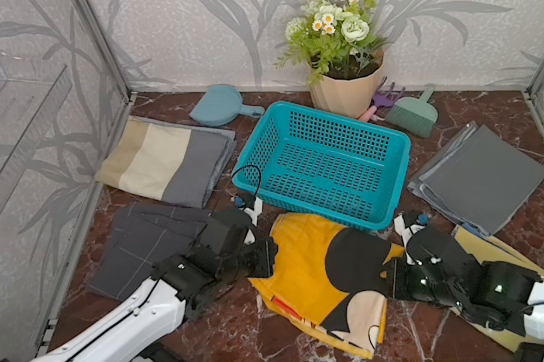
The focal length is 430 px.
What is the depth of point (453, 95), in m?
1.233
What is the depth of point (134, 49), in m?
1.164
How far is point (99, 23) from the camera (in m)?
1.076
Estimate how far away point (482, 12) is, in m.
1.093
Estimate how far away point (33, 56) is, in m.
0.890
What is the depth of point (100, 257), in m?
0.914
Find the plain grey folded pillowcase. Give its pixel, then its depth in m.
(475, 166), 1.086 m
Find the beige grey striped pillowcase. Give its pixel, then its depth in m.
(168, 162), 1.063 m
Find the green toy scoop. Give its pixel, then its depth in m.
(416, 114), 1.171 m
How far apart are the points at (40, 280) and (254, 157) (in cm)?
51.2
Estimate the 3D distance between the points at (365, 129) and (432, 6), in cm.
35.9
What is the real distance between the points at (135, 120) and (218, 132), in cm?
21.7
